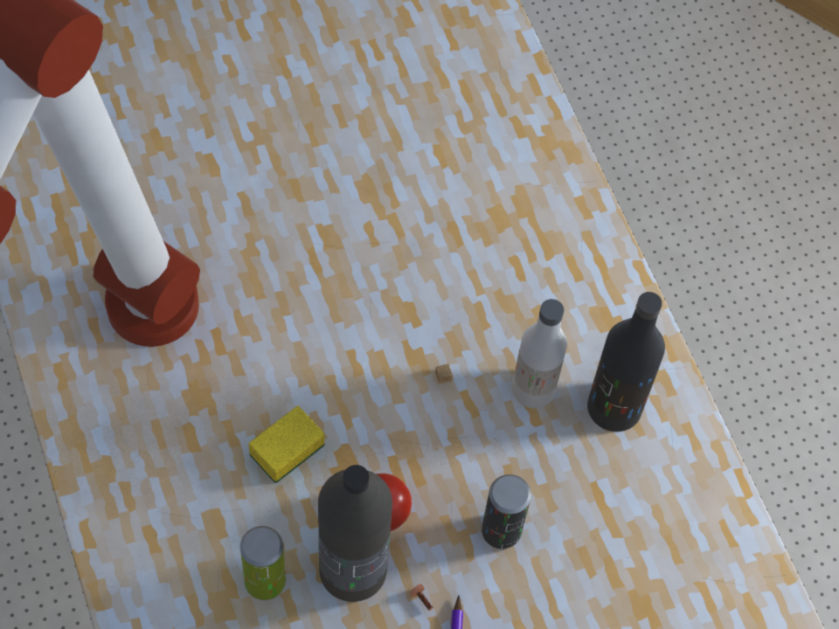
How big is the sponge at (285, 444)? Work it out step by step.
True span ≈ 9.2 cm
Endpoints: (260, 465), (314, 422)
Span in the image = √((314 − 260)² + (465 − 422)²) = 69 px
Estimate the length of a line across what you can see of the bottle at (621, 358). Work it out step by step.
True span ≈ 7.4 cm
Endpoints: (602, 351), (657, 371)
Span in the image = √((657 − 602)² + (371 − 351)²) = 59 px
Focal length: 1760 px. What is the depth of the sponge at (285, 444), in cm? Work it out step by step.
Distance from the camera = focal length × true span ÷ span in the image = 1760 × 9.2 ÷ 69 = 234.7 cm
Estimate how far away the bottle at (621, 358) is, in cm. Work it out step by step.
Distance from the camera = focal length × true span ÷ span in the image = 1760 × 7.4 ÷ 59 = 220.7 cm
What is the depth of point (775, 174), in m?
3.67
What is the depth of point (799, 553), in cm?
327.8
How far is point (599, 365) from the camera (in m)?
2.30
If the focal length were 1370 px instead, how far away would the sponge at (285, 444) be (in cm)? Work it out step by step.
Distance from the camera = focal length × true span ÷ span in the image = 1370 × 9.2 ÷ 69 = 182.7 cm
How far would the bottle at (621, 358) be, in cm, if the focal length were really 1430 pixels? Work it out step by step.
Distance from the camera = focal length × true span ÷ span in the image = 1430 × 7.4 ÷ 59 = 179.4 cm
